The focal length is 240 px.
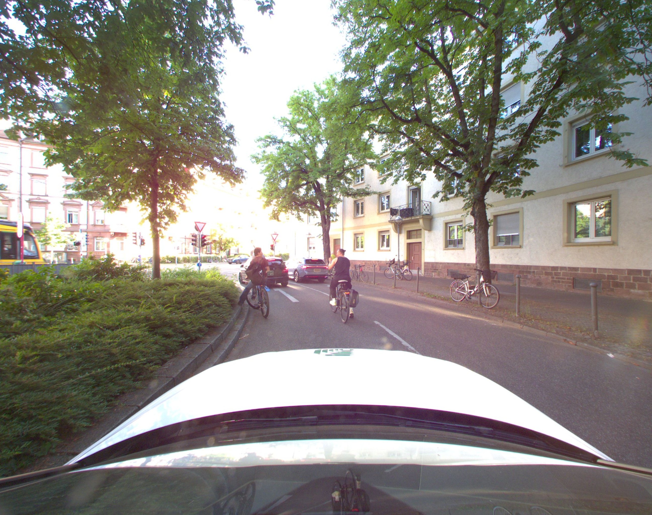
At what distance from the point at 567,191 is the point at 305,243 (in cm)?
2197

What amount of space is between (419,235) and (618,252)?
10987mm

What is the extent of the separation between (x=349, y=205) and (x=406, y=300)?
16.0m

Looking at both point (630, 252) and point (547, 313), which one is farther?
point (630, 252)

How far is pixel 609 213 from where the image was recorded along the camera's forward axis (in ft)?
26.5

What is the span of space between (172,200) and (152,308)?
7441 millimetres

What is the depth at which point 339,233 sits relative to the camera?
2426 cm

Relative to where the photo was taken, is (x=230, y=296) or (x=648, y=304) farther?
(x=648, y=304)

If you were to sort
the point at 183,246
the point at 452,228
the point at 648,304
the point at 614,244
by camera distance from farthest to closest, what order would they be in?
the point at 183,246 > the point at 452,228 > the point at 614,244 > the point at 648,304

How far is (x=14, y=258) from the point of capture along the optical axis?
559 inches

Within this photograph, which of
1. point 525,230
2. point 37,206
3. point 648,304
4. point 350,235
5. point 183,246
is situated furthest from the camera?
point 183,246

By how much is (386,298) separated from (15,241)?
2143 centimetres

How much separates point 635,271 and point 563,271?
1888 millimetres

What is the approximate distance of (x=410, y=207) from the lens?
17.8 metres

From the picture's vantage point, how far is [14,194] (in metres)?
31.5

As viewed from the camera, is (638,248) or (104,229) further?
(104,229)

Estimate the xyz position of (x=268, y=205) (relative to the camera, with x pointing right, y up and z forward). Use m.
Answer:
(-4.87, 3.94, 19.09)

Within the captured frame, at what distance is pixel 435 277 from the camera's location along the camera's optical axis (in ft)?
49.4

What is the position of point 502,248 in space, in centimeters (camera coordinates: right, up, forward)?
(830, 35, 1175)

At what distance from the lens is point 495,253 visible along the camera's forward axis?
1208 centimetres

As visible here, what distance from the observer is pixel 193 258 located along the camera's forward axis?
138ft

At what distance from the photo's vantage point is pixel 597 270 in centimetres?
841

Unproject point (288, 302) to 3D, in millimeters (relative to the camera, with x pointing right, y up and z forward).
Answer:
(-1414, -1535, 8243)
